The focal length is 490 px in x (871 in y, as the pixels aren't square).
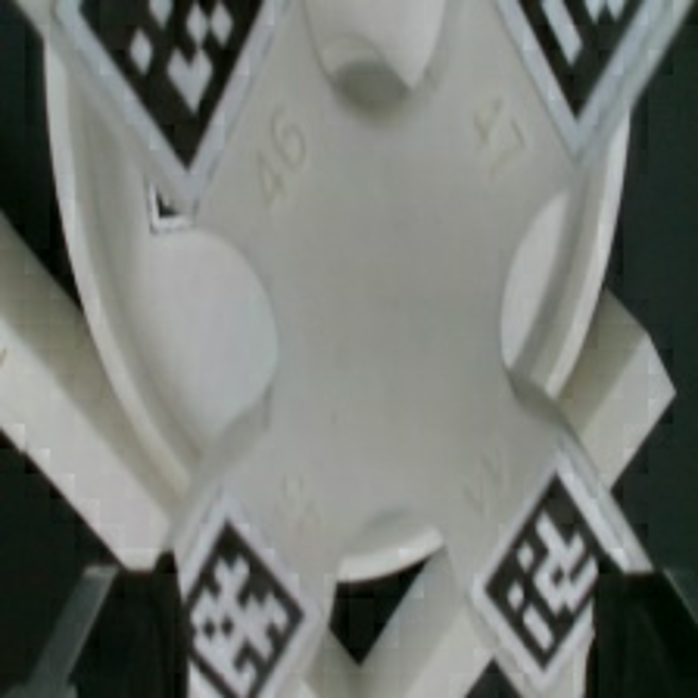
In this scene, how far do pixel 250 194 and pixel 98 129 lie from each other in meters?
0.124

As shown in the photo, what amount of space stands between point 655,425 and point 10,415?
26.4 cm

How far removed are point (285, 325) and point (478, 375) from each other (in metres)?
0.034

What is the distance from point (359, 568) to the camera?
0.210m

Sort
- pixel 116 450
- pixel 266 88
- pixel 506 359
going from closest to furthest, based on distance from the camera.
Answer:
pixel 266 88 → pixel 116 450 → pixel 506 359

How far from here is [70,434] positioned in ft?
0.581

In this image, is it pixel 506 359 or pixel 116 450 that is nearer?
pixel 116 450

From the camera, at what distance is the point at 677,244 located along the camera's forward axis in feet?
0.682

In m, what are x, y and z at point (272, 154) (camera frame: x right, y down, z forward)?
(-0.013, -0.017, 0.077)

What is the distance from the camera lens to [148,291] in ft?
0.619

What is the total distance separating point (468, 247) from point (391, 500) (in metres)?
0.029

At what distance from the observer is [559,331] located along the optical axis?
0.642 ft

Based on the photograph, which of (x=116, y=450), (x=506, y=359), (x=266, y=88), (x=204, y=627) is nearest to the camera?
(x=266, y=88)

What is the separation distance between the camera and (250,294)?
0.636ft

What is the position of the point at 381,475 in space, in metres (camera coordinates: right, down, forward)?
(0.005, 0.013, 0.089)

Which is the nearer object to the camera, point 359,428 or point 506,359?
point 359,428

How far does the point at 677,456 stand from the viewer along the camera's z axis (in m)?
0.232

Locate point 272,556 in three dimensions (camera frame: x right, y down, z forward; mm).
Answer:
(-15, 23, 93)

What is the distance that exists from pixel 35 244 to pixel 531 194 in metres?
0.185

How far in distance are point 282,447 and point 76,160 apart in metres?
0.125

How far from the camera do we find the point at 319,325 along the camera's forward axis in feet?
0.272

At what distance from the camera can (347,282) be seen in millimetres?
81

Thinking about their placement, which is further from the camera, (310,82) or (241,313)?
(241,313)
